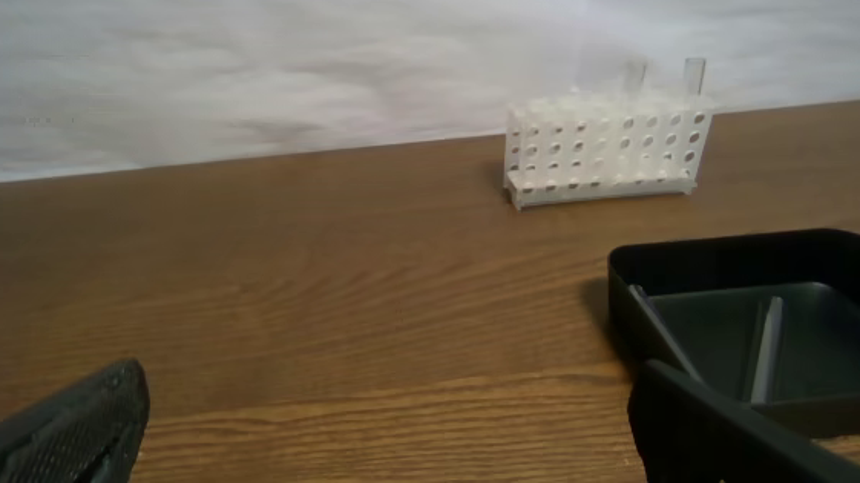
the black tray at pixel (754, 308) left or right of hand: right
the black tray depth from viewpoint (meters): 0.347
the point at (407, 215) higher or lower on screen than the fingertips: higher
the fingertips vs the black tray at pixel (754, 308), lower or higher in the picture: lower
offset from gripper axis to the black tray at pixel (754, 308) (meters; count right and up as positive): 0.247, -0.144
